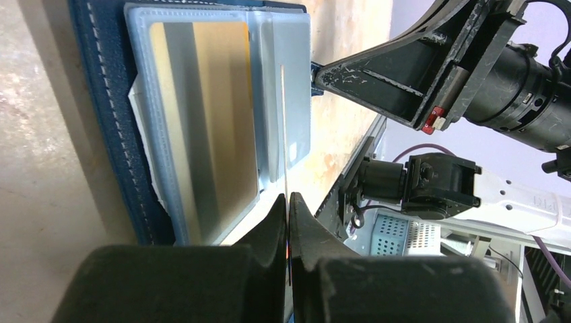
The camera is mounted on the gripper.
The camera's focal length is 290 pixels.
| pixel (520,280)/pixel (446,295) closer to camera | Pixel (446,295). |
| range to pixel (38,257) | 76 mm. |
| pixel (447,221) distance to camera | 724 mm. |
| direct distance pixel (397,60)–pixel (447,221) | 649 mm. |
| real distance pixel (446,295) to pixel (520,280) | 1079 mm. |
| pixel (397,60) or pixel (299,25) farther away | Pixel (397,60). |
| measured distance pixel (38,257) to pixel (480,77) | 235 mm. |
